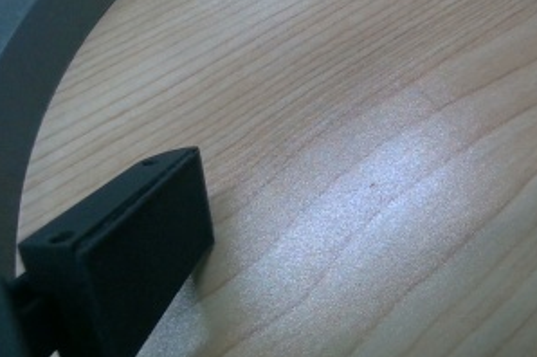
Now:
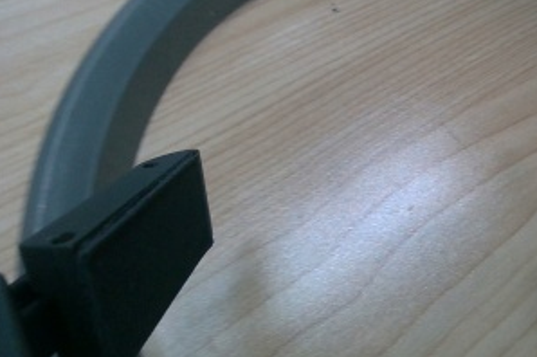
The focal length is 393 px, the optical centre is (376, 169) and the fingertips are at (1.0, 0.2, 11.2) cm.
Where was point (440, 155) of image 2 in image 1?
[409, 119]
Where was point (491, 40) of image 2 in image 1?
out of view
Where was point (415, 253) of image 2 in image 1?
[378, 240]
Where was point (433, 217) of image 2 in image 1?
[400, 195]
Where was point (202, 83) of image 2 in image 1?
[120, 44]
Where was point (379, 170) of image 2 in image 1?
[334, 139]
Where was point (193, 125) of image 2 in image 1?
[109, 94]
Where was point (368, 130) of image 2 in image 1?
[322, 92]
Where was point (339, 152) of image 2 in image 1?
[286, 119]
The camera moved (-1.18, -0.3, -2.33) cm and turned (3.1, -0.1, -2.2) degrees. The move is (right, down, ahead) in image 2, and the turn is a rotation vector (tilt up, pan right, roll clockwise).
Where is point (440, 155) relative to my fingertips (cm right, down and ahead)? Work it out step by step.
Match in image 1: (409, 119)
Lens distortion: small
With the camera's turn undone = (409, 119) rotated by (-3.1, 0.1, 2.2) degrees = (411, 142)
Parallax in x = 411 - 440 = -29 px
Pixels from centre = 411 - 376 = 35 px
Depth = (focal length * move right - pixels from centre * move ahead) / parallax = (393 * (-1.18) - 35 * (-2.33)) / (-29) = (-463.74 - (-81.55)) / (-29) = -382.19 / (-29) = 13.2 cm
Right of the camera = (x - centre x) * depth / focal length = (440 - 376) * 13.2 / 393 = 2.1 cm
Down from the camera = (y - centre y) * depth / focal length = (155 - 169) * 13.2 / 393 = -0.5 cm
From the fingertips = (right, down, depth) - fingertips = (2.1, -0.5, 13.2) - (1.0, 0.2, 11.2) = (1.1, -0.7, 2.0) cm
Between the fingers? no
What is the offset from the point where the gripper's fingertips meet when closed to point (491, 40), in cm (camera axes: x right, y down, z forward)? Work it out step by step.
Match in image 1: out of view, so can't triangulate
Depth by eye ~ 15.7 cm
Right of the camera = (x - centre x) * depth / focal length = (491 - 376) * 15.7 / 393 = 4.6 cm
Down from the camera = (y - centre y) * depth / focal length = (40 - 169) * 15.7 / 393 = -5.2 cm
From the fingertips = (right, down, depth) - fingertips = (4.6, -5.2, 15.7) - (1.0, 0.2, 11.2) = (3.6, -5.4, 4.5) cm
Between the fingers? no
